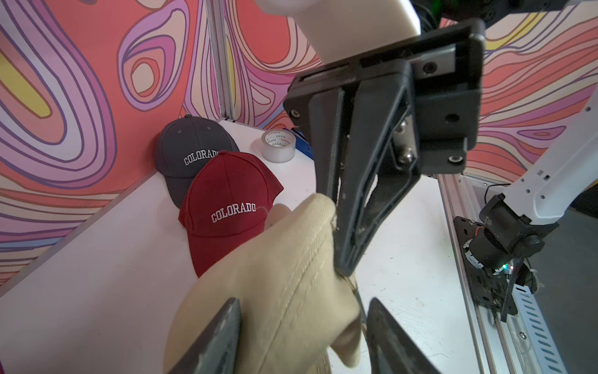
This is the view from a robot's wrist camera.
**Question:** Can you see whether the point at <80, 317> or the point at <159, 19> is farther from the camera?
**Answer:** The point at <159, 19>.

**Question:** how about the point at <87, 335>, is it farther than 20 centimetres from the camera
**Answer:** Yep.

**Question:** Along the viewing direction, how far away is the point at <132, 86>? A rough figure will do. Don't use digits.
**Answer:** Forty-nine centimetres.

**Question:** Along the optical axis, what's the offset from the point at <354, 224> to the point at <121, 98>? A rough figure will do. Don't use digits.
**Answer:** Thirty-seven centimetres.

